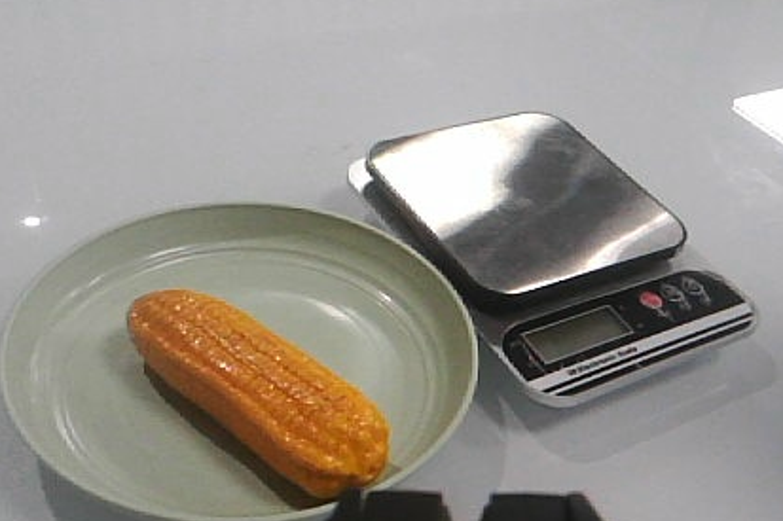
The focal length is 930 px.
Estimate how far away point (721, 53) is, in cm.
75.9
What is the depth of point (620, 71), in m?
0.712
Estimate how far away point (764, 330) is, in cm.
50.7
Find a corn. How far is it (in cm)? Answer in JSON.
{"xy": [302, 417], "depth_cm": 35.9}
